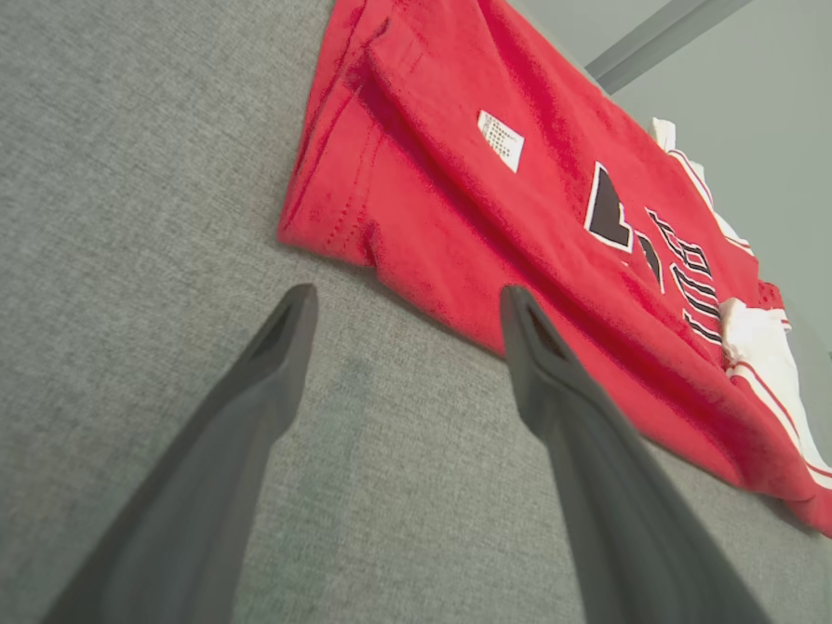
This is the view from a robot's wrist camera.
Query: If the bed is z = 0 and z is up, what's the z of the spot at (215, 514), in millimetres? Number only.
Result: 54
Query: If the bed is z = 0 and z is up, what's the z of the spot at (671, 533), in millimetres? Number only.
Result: 88
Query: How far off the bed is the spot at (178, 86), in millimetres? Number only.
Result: 0
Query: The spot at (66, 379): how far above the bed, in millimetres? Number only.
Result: 0
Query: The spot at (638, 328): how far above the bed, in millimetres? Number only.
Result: 20
